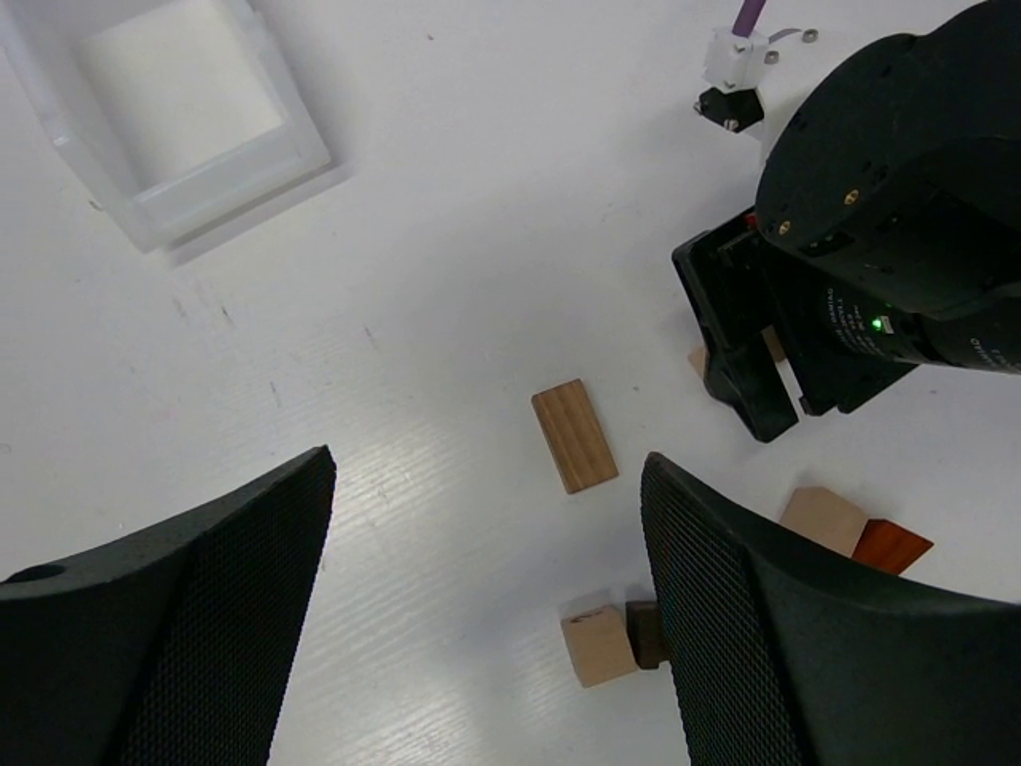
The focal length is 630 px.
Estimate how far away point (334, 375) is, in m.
0.368
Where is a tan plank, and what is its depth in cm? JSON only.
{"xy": [565, 414], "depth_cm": 35.4}
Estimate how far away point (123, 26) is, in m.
0.404
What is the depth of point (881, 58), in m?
0.147
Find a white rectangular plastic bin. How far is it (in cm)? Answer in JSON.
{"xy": [168, 102], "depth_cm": 39.5}
